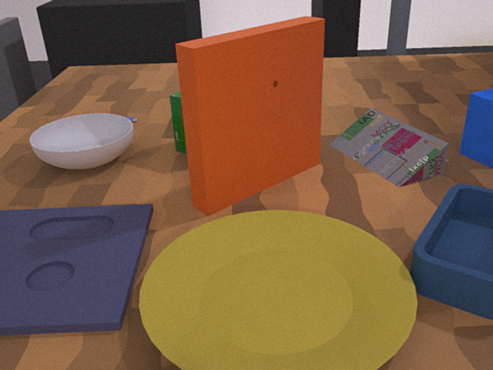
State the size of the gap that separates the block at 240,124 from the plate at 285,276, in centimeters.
About 3.7 cm

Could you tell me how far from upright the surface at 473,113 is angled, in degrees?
About 0 deg

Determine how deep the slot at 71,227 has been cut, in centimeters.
About 0.5 cm

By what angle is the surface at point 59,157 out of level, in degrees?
About 79 deg

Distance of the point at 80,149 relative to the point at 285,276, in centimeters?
About 37.8 cm

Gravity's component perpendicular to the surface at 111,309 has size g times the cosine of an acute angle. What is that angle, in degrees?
About 0 deg

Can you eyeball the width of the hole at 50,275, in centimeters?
About 3.9 cm

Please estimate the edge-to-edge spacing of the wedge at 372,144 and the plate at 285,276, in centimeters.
About 12.2 cm

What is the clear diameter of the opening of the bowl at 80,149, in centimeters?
About 12.3 cm

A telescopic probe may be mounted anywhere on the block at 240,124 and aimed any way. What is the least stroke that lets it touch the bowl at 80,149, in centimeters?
About 13.4 cm

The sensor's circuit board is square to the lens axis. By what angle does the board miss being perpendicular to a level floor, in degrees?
About 29 deg

